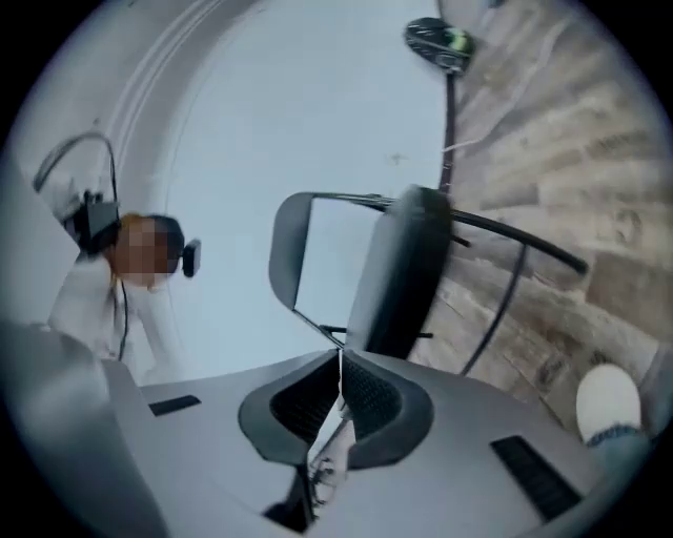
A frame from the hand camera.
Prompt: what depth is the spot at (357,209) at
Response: 78 cm

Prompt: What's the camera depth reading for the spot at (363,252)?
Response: 82 cm

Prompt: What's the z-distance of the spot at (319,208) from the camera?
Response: 80 cm

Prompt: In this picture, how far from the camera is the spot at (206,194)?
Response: 83 cm

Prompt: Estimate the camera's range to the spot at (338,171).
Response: 76 cm

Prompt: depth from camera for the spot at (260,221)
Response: 84 cm

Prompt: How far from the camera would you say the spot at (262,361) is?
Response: 109 cm

